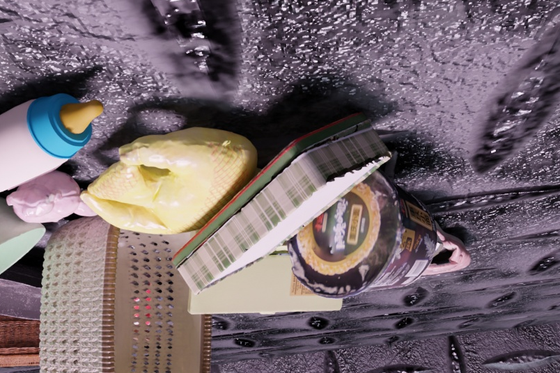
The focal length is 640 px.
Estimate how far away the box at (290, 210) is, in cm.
56.7
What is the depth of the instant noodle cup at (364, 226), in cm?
65.2
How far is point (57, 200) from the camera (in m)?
0.571
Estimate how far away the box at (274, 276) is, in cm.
70.6
